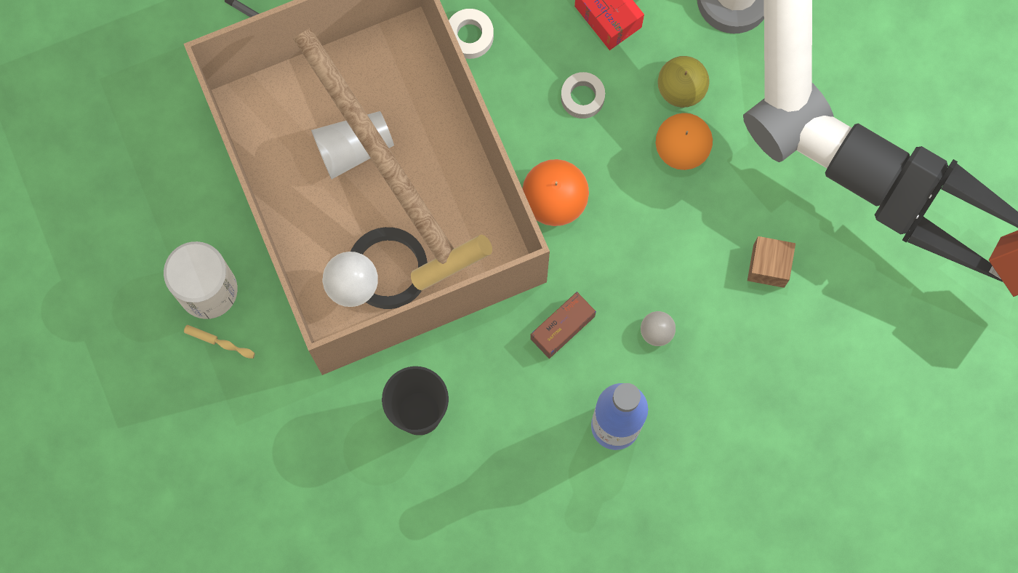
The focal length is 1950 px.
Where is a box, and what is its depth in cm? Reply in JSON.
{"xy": [563, 325], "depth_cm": 237.7}
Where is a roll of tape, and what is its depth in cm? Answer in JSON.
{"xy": [480, 22], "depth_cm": 247.6}
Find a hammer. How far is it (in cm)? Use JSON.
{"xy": [393, 173], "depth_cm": 232.5}
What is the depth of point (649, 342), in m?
2.384
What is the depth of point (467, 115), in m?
2.467
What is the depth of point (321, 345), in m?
2.235
